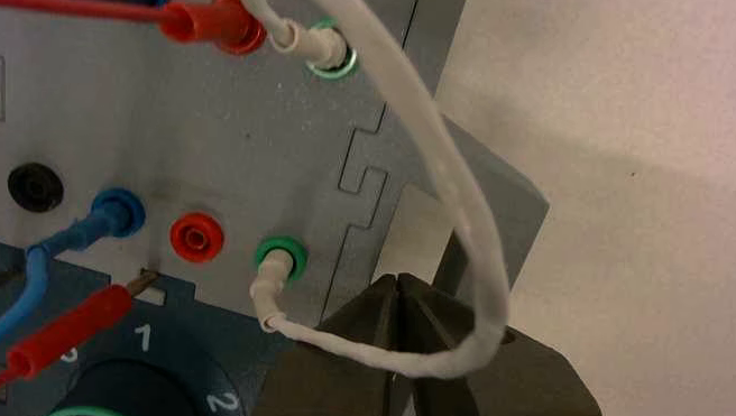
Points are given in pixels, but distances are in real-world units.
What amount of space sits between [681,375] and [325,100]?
228 millimetres

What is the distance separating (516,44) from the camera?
18.3 cm

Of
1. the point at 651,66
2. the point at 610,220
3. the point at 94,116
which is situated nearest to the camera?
the point at 94,116

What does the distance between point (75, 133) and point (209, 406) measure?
0.297 feet

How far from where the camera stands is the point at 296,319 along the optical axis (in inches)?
5.36

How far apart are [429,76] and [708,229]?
16.7 centimetres

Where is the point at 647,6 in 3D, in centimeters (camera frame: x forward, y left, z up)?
(17.5, -10.3, 7.4)

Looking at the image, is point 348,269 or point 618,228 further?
point 618,228

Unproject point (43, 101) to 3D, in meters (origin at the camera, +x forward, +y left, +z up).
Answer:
(0.118, 0.081, 0.027)

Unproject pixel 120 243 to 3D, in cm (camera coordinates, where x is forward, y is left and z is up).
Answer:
(13.1, 6.8, -1.0)

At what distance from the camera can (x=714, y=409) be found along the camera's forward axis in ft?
0.774

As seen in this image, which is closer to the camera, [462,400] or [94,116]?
[462,400]

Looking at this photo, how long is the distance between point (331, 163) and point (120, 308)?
63 mm

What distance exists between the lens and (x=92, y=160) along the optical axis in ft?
0.402

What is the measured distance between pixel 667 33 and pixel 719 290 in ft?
0.388

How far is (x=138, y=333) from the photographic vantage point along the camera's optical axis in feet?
0.467

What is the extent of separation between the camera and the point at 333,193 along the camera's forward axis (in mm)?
121

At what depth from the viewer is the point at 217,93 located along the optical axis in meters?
0.114

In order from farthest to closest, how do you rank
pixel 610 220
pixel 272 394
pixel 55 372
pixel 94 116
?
pixel 610 220
pixel 55 372
pixel 94 116
pixel 272 394

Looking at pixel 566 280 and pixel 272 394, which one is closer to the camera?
pixel 272 394

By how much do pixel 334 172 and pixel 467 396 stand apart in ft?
0.211

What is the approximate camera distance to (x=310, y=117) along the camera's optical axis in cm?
11.4

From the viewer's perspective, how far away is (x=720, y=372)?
0.228 metres
